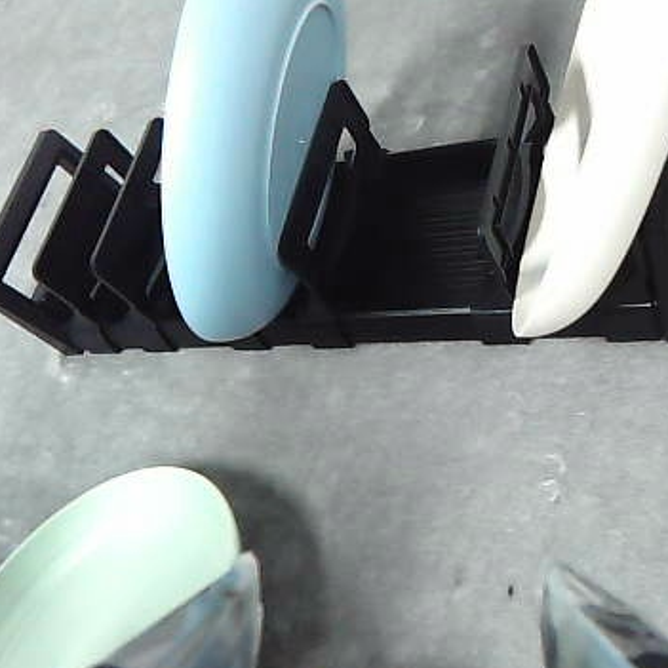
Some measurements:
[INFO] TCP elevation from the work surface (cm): 21
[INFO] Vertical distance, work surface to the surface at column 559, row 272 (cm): 10
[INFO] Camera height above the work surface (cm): 33
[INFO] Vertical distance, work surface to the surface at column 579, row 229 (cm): 12
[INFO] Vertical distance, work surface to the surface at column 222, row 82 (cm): 17
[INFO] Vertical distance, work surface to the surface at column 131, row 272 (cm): 5
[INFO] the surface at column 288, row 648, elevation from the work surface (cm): 0
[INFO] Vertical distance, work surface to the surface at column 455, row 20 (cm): 0
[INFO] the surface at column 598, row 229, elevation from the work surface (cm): 12
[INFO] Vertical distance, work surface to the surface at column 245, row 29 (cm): 17
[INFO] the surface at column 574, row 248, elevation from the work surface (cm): 11
